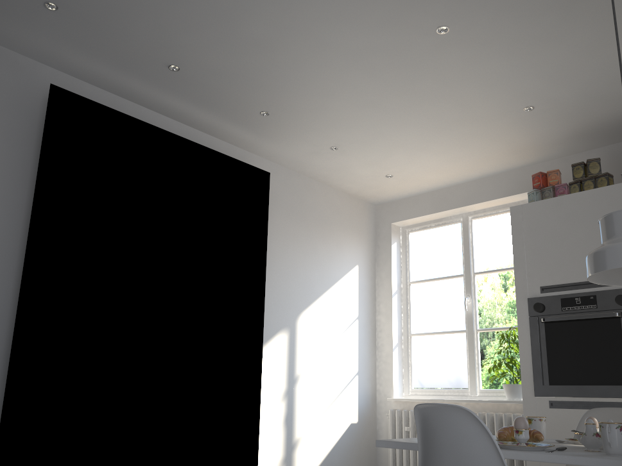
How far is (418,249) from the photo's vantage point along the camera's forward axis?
511 centimetres

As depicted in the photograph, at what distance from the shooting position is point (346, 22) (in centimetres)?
279

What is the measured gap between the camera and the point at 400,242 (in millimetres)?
5202

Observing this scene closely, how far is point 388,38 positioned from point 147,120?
1611 mm

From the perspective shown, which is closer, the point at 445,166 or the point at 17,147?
the point at 17,147

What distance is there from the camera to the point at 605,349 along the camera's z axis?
3245 mm

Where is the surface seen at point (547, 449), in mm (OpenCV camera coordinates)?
(775, 712, 1844)

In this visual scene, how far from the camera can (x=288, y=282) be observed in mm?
4289

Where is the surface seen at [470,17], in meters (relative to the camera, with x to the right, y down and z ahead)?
(0.75, -1.02, 2.74)

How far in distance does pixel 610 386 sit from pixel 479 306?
8.81m

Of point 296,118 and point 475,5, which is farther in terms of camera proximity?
point 296,118

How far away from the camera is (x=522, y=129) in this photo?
380 cm

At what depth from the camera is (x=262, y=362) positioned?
3.96 m

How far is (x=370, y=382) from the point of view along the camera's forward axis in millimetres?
4799

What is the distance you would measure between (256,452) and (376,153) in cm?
224

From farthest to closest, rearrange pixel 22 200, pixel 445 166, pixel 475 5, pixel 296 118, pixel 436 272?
pixel 436 272 → pixel 445 166 → pixel 296 118 → pixel 22 200 → pixel 475 5

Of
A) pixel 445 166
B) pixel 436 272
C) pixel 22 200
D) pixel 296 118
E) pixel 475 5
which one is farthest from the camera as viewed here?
pixel 436 272

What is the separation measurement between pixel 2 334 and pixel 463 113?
290 centimetres

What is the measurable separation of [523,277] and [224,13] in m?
2.41

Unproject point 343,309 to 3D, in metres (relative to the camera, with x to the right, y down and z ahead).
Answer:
(0.27, 0.64, 4.72)

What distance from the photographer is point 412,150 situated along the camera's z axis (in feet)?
13.6

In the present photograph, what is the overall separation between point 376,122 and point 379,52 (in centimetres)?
77

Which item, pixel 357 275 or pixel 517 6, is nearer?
pixel 517 6
